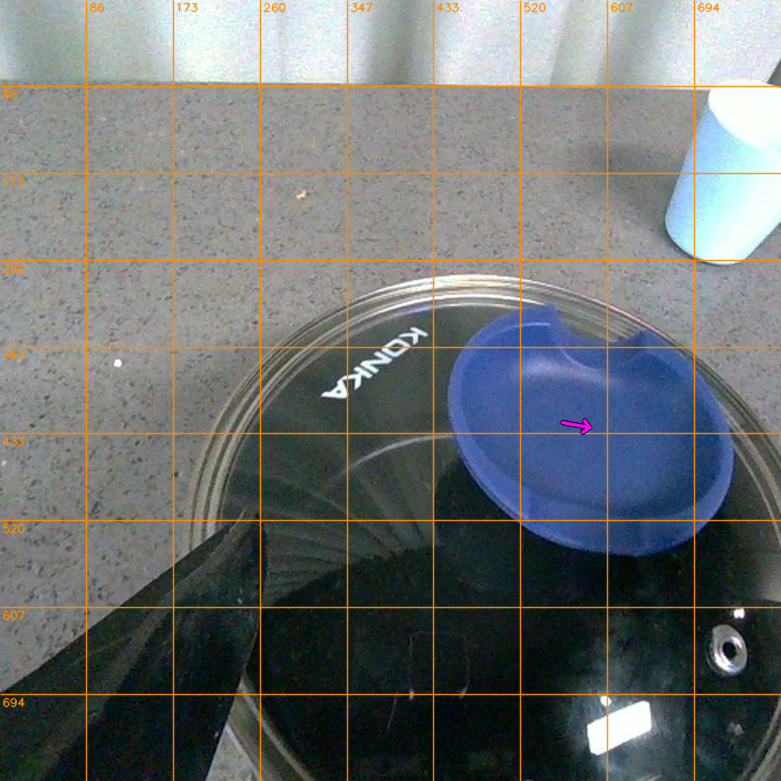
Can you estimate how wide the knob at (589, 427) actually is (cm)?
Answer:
5.8
